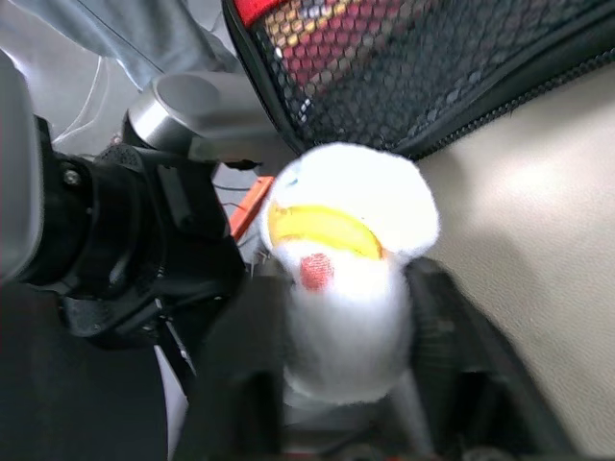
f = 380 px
(1) Are the camera and the point at column 291, row 185 separated by more than 5 in? Reply YES or NO.
Solution: NO
(2) Point to a white charm, then give the depth in inches. Don't guess: give 'missing' if it isn't shown.
Solution: column 341, row 258, 3.3 in
(3) Depth to the point at column 265, row 225, please. Use inches. Just the number.
Solution: 4.2
